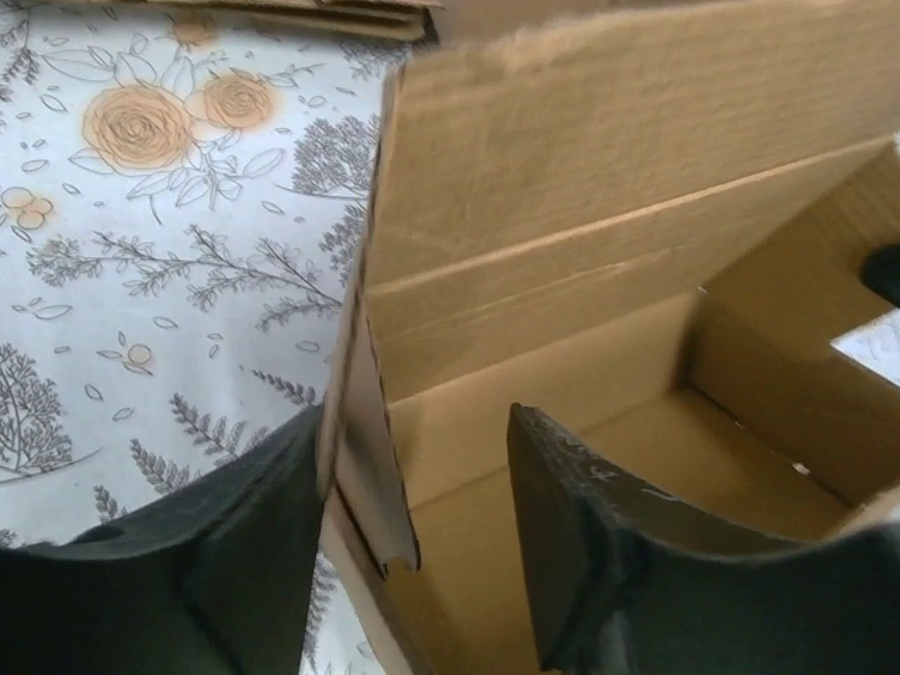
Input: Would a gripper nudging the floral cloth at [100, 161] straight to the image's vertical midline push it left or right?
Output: right
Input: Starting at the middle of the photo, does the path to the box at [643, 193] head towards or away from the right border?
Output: towards
